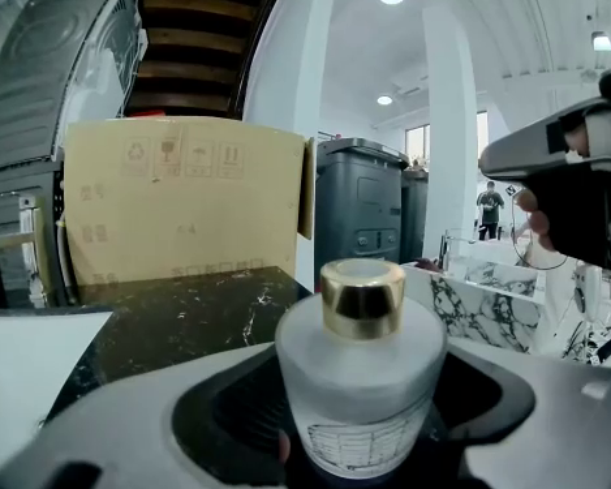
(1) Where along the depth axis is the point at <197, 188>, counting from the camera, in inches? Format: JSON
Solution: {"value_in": 14.1}
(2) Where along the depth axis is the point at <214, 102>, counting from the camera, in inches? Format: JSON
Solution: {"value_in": 60.6}
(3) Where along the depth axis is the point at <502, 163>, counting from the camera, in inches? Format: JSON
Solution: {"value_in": 3.4}
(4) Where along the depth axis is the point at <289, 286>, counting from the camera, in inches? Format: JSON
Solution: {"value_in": 13.0}
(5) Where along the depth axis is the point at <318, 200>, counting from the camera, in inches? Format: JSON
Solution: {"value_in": 36.3}
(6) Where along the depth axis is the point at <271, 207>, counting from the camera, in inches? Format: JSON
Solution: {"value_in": 17.3}
